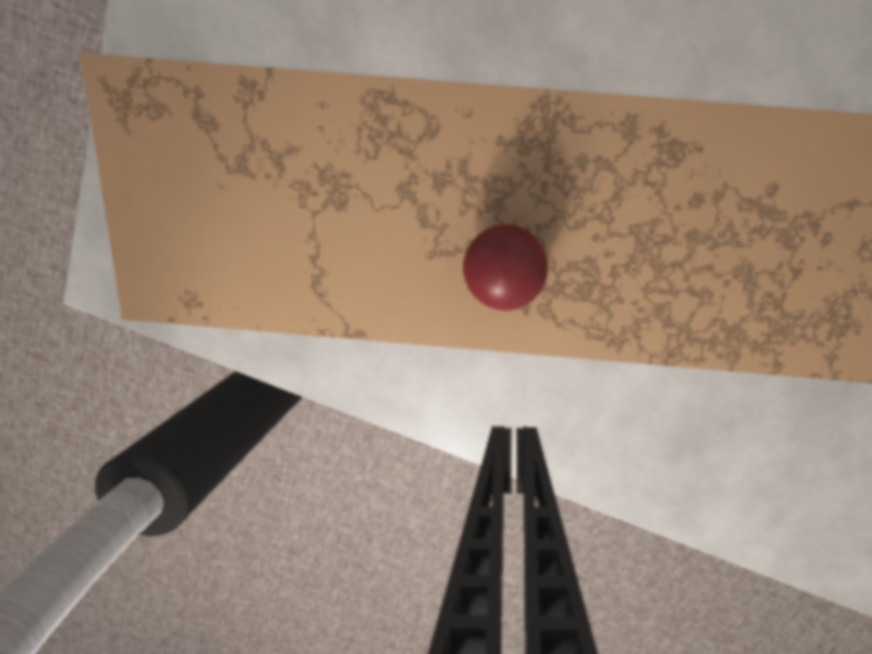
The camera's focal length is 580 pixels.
**Question:** How far does the arm still need to advance before the fingertips are even with the ball @ (x=505, y=267)?
**Answer:** around 262 millimeters

**Question:** Depth of the point at (x=690, y=356) from the viewer?
**Answer:** around 507 millimeters

**Question:** Where is the point at (x=789, y=195) left-right relative to the gripper fingers, and how far?
**Answer:** right: 216 millimeters

